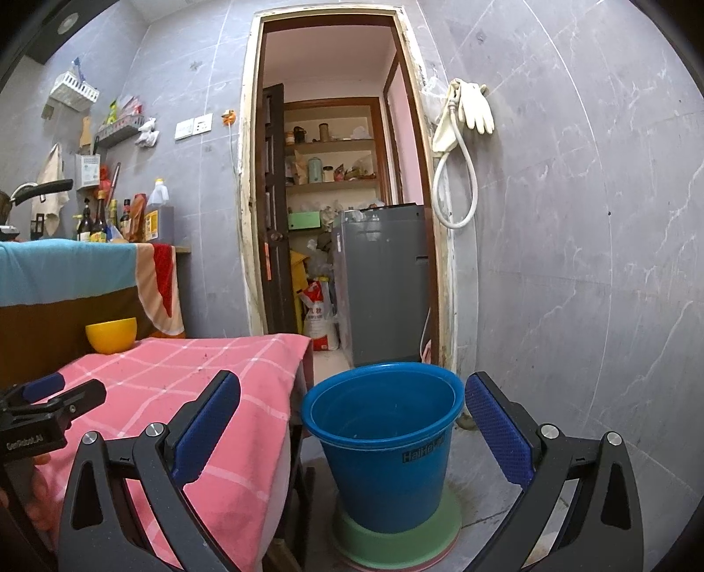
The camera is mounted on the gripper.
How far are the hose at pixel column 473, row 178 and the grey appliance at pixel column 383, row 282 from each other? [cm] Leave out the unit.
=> 67.6
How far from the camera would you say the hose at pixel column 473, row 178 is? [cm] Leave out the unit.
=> 77.0
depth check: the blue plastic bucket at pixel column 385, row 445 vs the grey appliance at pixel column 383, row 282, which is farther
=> grey appliance
